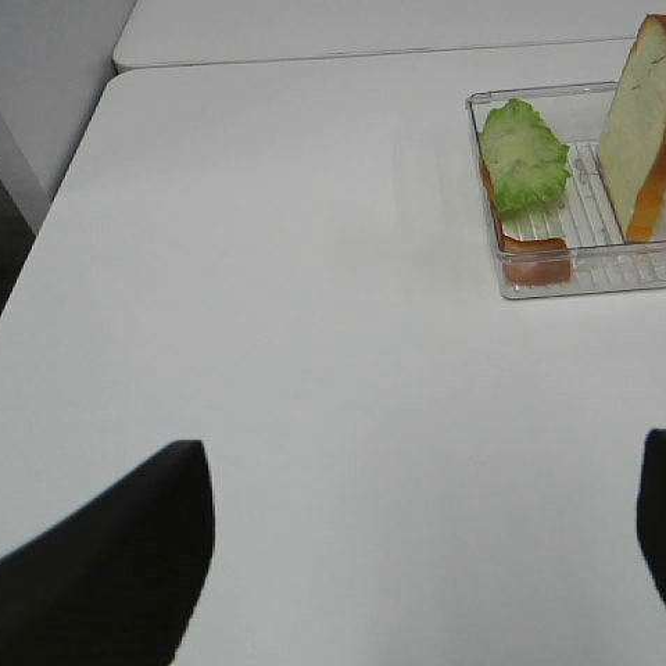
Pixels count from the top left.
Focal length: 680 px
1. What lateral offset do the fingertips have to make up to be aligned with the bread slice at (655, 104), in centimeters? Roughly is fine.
Right 16 cm
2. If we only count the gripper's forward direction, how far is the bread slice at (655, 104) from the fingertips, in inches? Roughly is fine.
14 in
